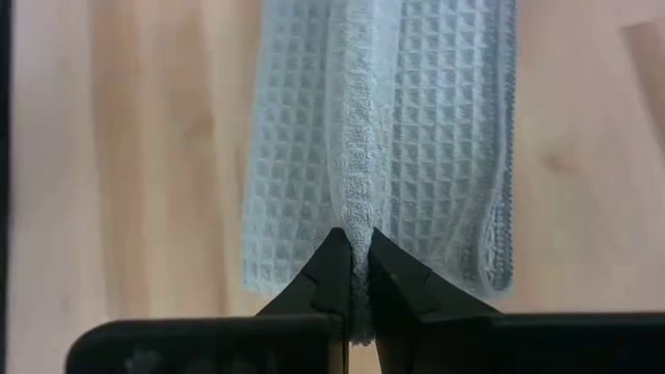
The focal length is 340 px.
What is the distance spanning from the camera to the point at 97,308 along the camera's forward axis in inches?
6.74

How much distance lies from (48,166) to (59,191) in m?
0.018

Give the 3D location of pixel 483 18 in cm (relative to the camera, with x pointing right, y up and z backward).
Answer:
(5.9, 6.5, -12.8)

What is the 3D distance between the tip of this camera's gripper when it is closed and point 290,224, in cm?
3.2

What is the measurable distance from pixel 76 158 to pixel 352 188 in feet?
0.558

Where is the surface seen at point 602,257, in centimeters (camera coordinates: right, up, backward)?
(9.5, -2.5, -11.7)

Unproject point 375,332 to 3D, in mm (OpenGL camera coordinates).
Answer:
(12, -38, -87)

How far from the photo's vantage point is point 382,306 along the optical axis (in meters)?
0.080

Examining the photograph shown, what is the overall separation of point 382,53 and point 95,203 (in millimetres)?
166

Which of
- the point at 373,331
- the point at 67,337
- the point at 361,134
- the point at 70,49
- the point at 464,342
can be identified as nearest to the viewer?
the point at 464,342

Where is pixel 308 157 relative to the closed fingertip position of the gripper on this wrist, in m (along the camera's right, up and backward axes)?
(-0.019, 0.030, -0.021)

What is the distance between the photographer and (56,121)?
19.4cm

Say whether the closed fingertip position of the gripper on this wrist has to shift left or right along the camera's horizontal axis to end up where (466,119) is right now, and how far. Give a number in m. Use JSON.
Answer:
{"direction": "right", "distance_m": 0.040}

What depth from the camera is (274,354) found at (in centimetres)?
3.5

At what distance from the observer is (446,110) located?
0.126m

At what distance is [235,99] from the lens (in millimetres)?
164

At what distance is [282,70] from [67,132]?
141 millimetres

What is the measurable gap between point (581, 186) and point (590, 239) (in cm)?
1.9

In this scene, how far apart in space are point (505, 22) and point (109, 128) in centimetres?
19.8

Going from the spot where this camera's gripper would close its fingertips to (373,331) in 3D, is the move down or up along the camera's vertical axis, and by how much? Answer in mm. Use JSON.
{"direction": "down", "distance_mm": 19}

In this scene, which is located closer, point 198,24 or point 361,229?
point 361,229

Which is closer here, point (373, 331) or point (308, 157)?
point (373, 331)

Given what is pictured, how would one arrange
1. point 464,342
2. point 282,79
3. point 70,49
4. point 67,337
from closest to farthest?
point 464,342
point 282,79
point 67,337
point 70,49

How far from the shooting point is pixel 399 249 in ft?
0.288

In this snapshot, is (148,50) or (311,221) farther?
(148,50)

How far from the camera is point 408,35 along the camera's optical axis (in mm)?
130

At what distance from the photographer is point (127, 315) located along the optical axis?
166 mm
